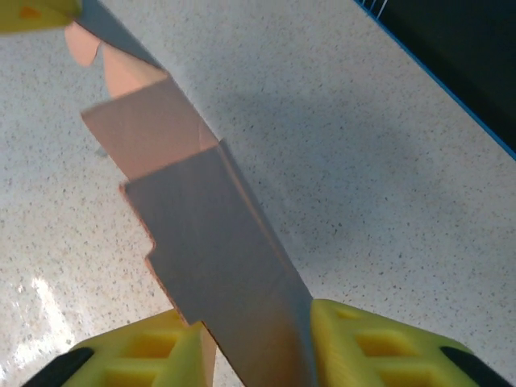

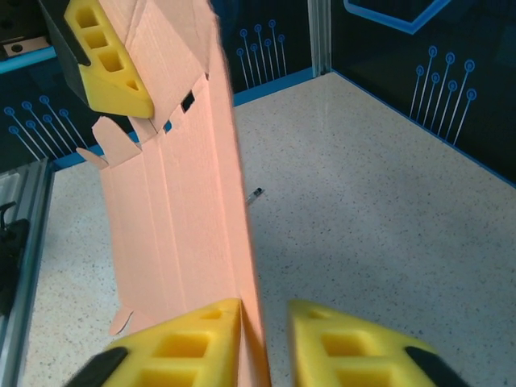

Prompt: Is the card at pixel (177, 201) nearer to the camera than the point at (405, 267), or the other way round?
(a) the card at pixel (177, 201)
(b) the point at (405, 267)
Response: (a)

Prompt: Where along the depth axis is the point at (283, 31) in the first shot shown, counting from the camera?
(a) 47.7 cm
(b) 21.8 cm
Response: (a)

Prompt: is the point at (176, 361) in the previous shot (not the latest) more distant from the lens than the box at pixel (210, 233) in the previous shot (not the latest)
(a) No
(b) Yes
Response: (a)

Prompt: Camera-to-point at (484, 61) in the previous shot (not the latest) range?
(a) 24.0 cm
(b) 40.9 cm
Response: (b)

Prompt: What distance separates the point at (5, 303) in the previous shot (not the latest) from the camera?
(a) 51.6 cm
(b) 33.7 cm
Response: (b)

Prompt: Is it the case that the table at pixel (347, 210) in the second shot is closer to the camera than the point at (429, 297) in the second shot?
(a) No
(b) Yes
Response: (a)

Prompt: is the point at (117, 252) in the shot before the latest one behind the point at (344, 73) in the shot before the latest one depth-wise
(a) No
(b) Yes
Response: (a)

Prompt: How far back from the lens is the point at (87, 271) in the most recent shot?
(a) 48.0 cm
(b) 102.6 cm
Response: (a)

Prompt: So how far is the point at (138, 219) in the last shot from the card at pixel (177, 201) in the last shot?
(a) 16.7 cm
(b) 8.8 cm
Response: (b)

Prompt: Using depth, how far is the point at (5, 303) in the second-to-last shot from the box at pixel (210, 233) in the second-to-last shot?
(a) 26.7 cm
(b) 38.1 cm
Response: (b)

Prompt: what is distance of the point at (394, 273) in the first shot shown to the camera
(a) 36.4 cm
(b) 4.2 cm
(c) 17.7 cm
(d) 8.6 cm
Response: (a)

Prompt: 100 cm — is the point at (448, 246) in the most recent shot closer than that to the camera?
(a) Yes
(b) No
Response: (a)

